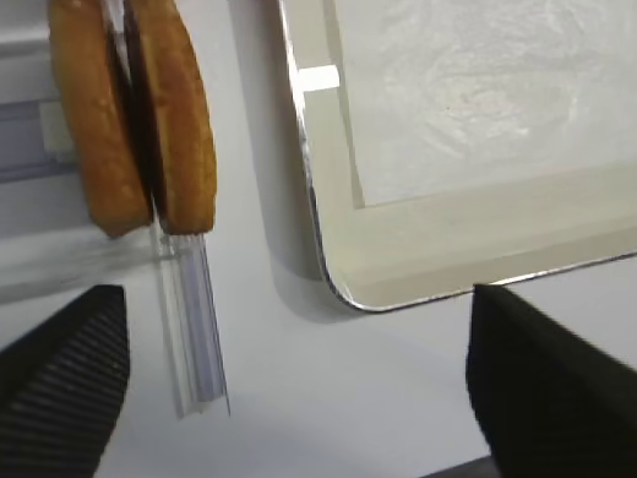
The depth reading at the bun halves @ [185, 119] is 199 millimetres.
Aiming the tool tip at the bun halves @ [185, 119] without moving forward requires 37 millimetres to the left and 19 millimetres up.
